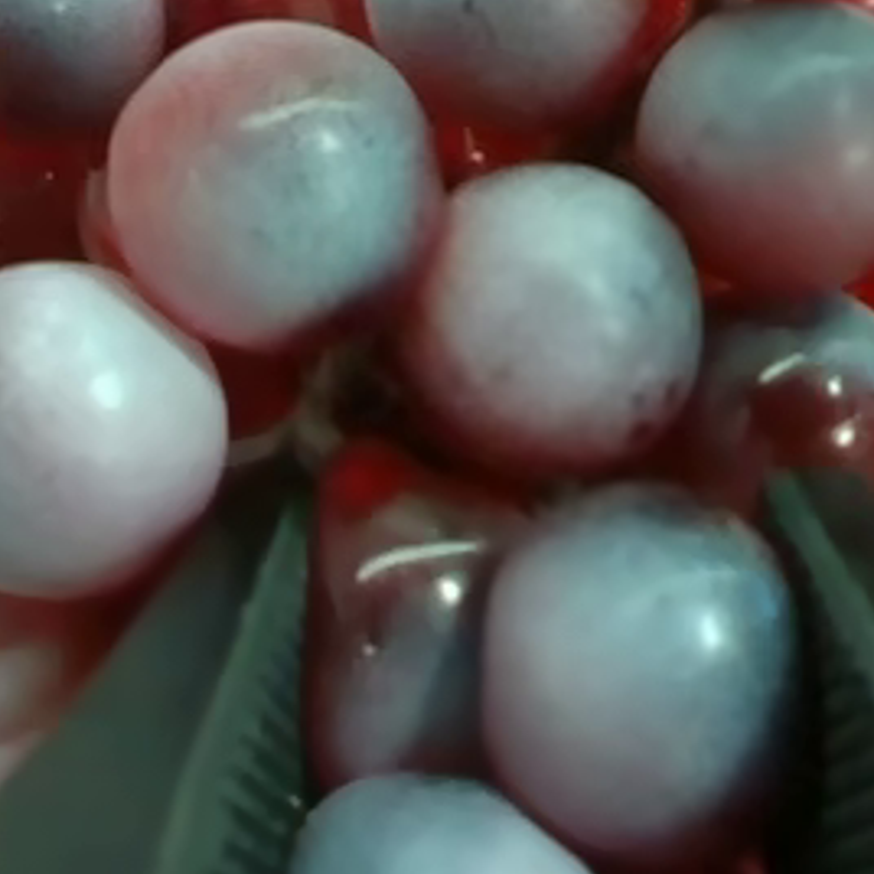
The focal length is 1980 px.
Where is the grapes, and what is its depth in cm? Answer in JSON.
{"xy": [477, 249], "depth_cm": 11.0}
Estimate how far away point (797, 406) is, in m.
0.113
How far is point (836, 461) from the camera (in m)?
0.113
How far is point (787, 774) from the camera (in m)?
0.100
